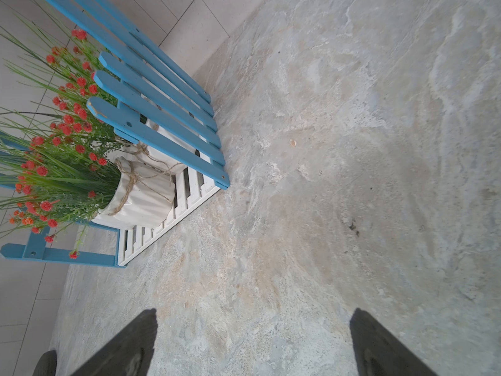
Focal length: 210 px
[request] Are my finger tips less than 12 cm off from the white ribbed pot located at (140, 205)? True or false?
[reply] False.
